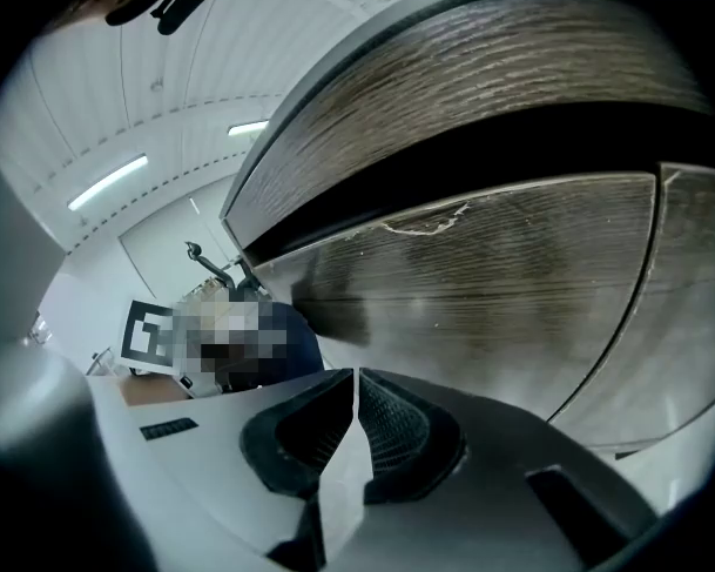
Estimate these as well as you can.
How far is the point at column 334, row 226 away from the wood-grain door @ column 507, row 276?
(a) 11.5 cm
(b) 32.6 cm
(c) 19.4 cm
(a) 11.5 cm
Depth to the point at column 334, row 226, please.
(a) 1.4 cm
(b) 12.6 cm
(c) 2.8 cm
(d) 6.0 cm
(b) 12.6 cm
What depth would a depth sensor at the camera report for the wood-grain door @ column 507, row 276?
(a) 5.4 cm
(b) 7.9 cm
(b) 7.9 cm
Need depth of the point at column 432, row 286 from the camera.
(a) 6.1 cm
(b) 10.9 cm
(b) 10.9 cm
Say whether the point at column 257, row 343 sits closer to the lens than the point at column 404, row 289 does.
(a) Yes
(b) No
(b) No
